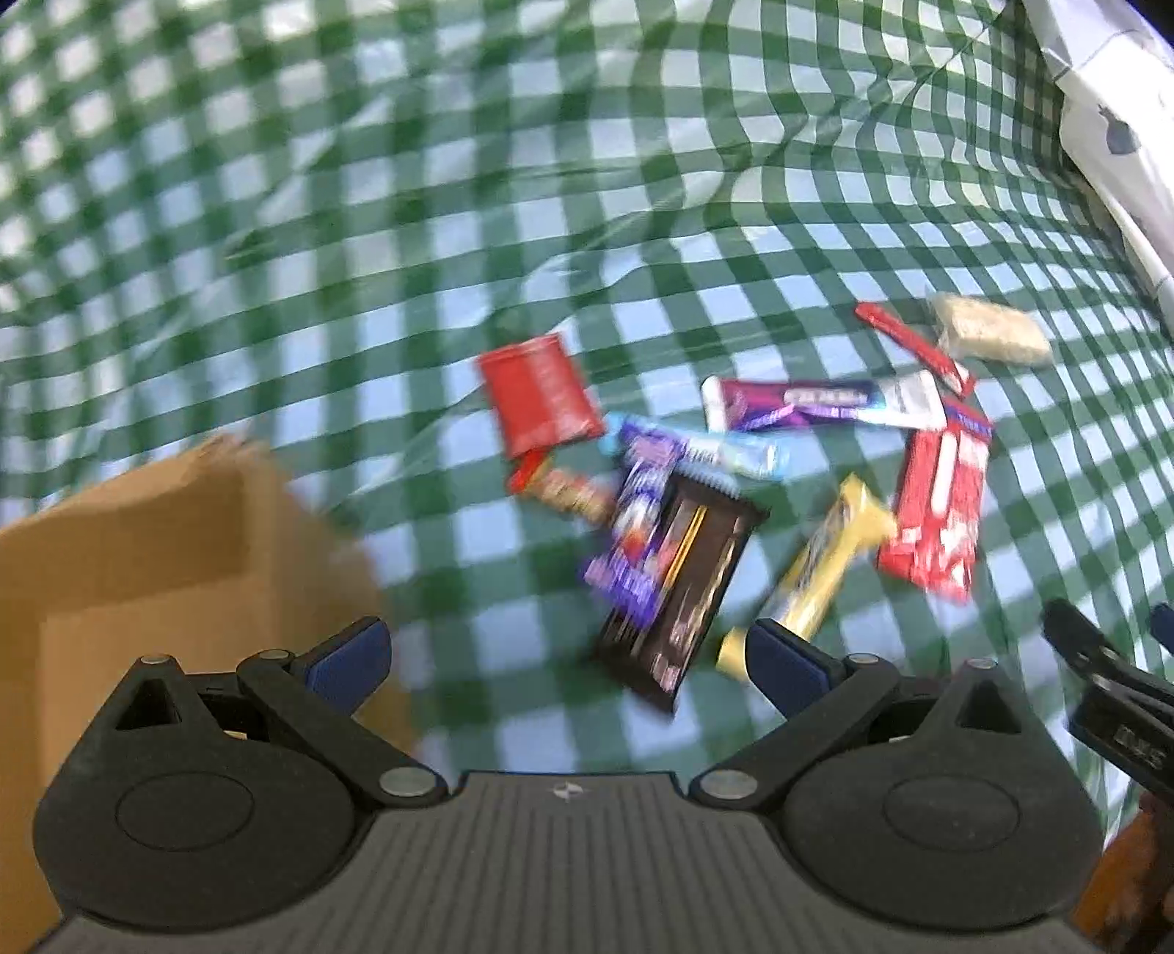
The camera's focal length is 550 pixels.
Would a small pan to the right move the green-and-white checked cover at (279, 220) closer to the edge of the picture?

Yes

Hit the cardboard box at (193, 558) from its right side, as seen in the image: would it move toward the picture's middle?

No

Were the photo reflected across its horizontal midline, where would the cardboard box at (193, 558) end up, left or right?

Left

